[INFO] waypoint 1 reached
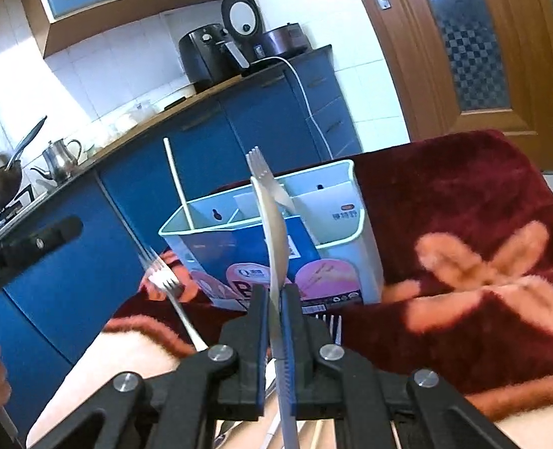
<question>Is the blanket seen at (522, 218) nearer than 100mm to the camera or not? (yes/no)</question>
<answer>no</answer>
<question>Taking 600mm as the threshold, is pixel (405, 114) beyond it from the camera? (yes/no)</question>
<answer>yes</answer>
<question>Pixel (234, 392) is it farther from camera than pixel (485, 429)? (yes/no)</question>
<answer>yes</answer>
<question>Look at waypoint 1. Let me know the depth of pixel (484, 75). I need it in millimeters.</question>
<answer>987</answer>
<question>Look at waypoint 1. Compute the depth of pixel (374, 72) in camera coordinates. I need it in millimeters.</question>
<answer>1317</answer>
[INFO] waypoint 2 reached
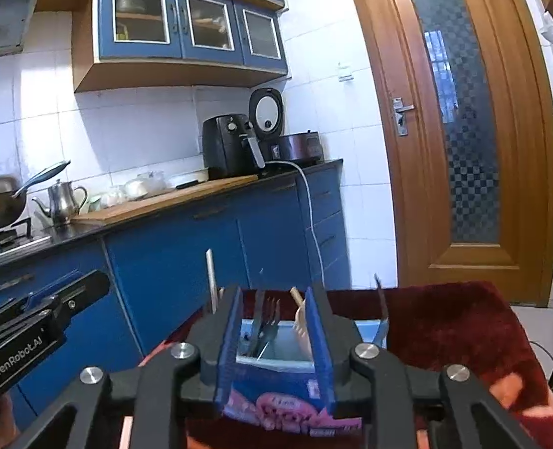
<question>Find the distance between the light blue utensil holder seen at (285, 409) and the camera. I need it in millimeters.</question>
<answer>262</answer>
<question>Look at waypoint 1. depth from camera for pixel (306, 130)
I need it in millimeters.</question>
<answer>1269</answer>
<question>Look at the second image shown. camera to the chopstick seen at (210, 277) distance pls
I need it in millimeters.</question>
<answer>367</answer>
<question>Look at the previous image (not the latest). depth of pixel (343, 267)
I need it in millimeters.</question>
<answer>232</answer>
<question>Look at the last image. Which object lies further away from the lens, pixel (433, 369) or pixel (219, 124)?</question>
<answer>pixel (219, 124)</answer>
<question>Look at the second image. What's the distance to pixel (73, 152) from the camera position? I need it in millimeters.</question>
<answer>1027</answer>
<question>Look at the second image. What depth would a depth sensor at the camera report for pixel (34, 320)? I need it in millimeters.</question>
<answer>110</answer>
